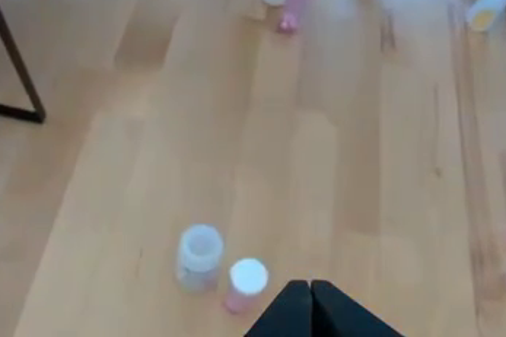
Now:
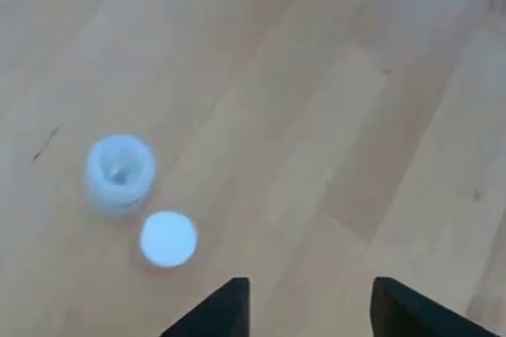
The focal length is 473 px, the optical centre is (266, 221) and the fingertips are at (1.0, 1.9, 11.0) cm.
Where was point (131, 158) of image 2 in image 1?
[205, 237]
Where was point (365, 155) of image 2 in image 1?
[346, 179]
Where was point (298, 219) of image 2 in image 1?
[322, 237]
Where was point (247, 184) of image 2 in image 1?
[278, 227]
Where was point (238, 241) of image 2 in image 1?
[290, 266]
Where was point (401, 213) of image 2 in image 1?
[391, 207]
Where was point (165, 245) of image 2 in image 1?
[249, 280]
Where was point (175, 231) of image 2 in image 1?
[252, 269]
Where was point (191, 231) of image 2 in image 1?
[261, 266]
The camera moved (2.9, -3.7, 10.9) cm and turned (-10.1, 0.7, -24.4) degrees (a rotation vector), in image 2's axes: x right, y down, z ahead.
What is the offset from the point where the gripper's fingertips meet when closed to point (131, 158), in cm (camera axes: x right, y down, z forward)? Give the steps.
Match in image 1: (205, 237)
Lens distortion: small
With the camera's turn undone = (205, 237) rotated by (10.1, -0.7, 24.4) degrees = (215, 127)
Parallax in x = 215 - 131 = 84 px
Pixels from centre = 215 - 266 = -51 px
Depth = (focal length · move right - pixels from centre · move ahead) / parallax = (473 · 2.9 - (-51) · 10.9) / 84 = (1371.7 - (-555.9)) / 84 = 1927.6 / 84 = 22.9 cm
Right of the camera = (x - centre x) · depth / focal length = (131 - 266) · 22.9 / 473 = -6.5 cm
Down from the camera = (y - centre y) · depth / focal length = (158 - 221) · 22.9 / 473 = -3.1 cm
From the fingertips = (right, down, depth) - fingertips = (-6.5, -3.1, 22.9) - (1.0, 1.9, 11.0) = (-7.5, -5.0, 11.9) cm
Is that point where the fingertips would close? no
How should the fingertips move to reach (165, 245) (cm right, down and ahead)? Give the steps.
Match in image 1: (249, 280)
Lens distortion: small
With the camera's turn undone = (249, 280) rotated by (10.1, -0.7, 24.4) degrees = (238, 185)
Parallax in x = 238 - 165 = 73 px
Pixels from centre = 238 - 266 = -28 px
Depth = (focal length · move right - pixels from centre · move ahead) / parallax = (473 · 2.9 - (-28) · 10.9) / 73 = (1371.7 - (-305.2)) / 73 = 1676.9 / 73 = 23.0 cm
Right of the camera = (x - centre x) · depth / focal length = (165 - 266) · 23.0 / 473 = -4.9 cm
Down from the camera = (y - centre y) · depth / focal length = (245 - 221) · 23.0 / 473 = 1.2 cm
From the fingertips = (right, down, depth) - fingertips = (-4.9, 1.2, 23.0) - (1.0, 1.9, 11.0) = (-5.9, -0.7, 12.0) cm
Is that point where the fingertips would close? no
